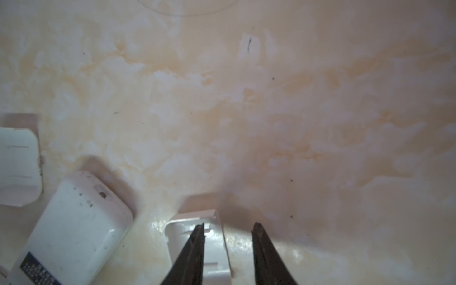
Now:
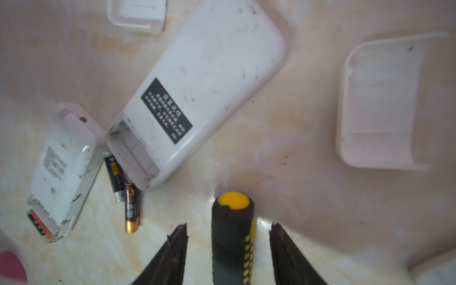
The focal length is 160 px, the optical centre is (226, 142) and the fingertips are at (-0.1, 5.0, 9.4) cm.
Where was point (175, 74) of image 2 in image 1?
[44, 249]
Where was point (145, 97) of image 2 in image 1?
[24, 267]
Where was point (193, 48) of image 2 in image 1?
[54, 228]
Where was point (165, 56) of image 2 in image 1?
[34, 233]
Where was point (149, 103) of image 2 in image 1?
[28, 272]
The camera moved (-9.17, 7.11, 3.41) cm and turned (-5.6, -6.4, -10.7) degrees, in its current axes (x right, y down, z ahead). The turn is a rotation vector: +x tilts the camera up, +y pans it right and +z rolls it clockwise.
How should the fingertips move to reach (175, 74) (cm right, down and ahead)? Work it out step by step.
Match in image 1: (44, 249)
Lens distortion: small, but non-square pixels can throw off triangulation
Depth by eye ≈ 9.4 cm
Right of the camera ≈ -3.0 cm
Down from the camera ≈ -3.8 cm
Offset = (right, down, depth) - fingertips = (-3.0, -3.8, 9.4) - (-0.1, 5.0, 9.4) = (-2.9, -8.8, 0.0) cm
Between the fingers? no
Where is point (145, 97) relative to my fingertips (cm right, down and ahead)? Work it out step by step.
Match in image 1: (24, 267)
Lens distortion: small, but non-square pixels can throw off triangulation
Depth by eye ≈ 10.2 cm
Right of the camera ≈ -5.2 cm
Down from the camera ≈ -2.7 cm
Offset = (right, down, depth) - fingertips = (-5.2, -2.7, 10.2) - (-0.1, 5.0, 9.4) = (-5.1, -7.7, 0.8) cm
Between the fingers? no
